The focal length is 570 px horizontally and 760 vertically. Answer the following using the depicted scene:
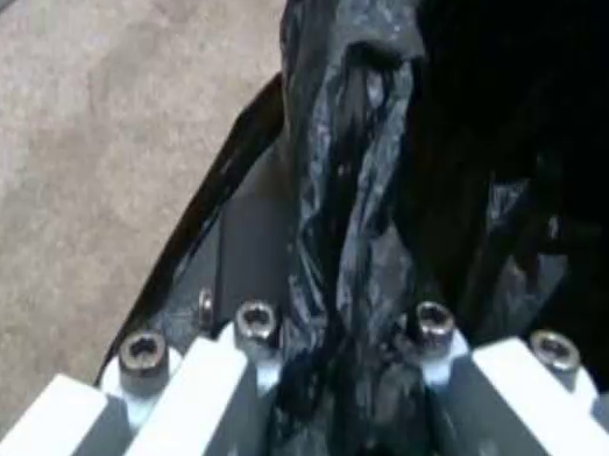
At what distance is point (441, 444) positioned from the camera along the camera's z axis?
0.328ft

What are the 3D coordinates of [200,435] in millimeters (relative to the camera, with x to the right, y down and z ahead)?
(-14, 21, 76)

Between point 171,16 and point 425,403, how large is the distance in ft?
2.10

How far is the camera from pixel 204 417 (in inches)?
3.08

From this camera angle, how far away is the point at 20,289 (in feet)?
1.45

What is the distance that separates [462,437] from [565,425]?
0.78 inches

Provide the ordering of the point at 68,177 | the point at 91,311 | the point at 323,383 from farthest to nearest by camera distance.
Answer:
the point at 68,177 > the point at 91,311 > the point at 323,383

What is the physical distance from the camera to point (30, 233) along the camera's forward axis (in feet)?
1.54

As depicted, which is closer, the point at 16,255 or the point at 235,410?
the point at 235,410

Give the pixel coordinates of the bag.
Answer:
(511, 61)

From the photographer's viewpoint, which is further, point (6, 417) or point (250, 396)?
point (6, 417)

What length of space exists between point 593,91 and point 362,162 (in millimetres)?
124

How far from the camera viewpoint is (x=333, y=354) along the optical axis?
9.8 cm

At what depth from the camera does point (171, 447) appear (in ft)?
0.24

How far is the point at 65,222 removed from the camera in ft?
1.59

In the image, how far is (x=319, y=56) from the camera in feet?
0.38

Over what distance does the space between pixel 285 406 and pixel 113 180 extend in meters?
0.47

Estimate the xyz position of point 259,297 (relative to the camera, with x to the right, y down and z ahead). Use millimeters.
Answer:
(-8, 9, 105)
